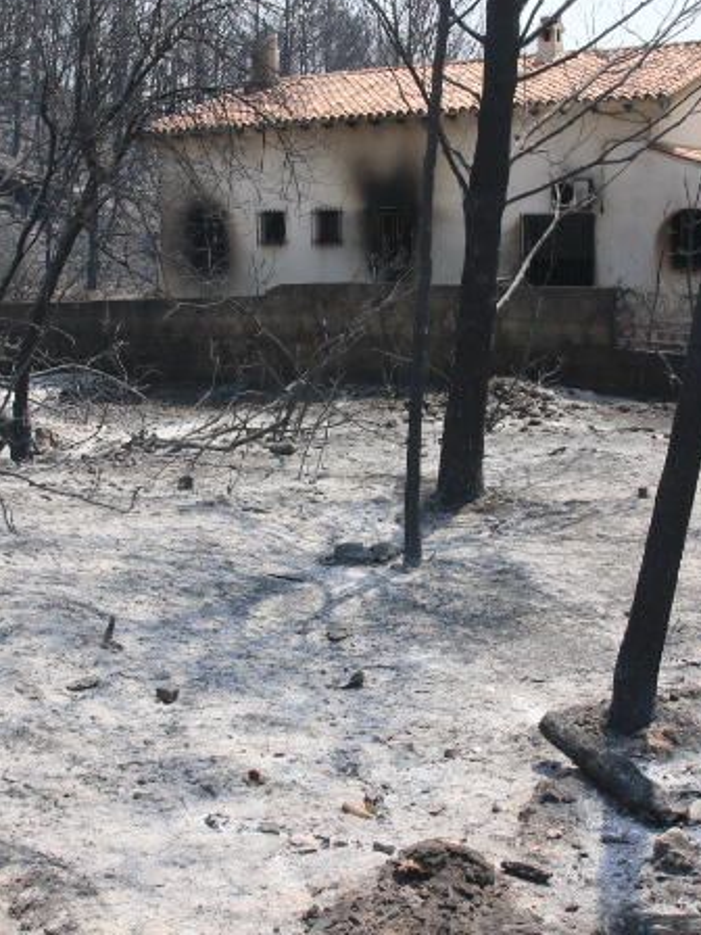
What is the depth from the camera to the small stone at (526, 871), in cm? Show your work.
Opposite edges: (500, 863), (551, 879)
Real span across the line of sight ≈ 17.2 cm
Span in pixels = √((551 - 500)² + (879 - 863)²) = 53 px
Focal length ≈ 1310 px
Depth = focal length · real span / span in pixels = 1310 · 17.2 / 53 = 425.1 cm
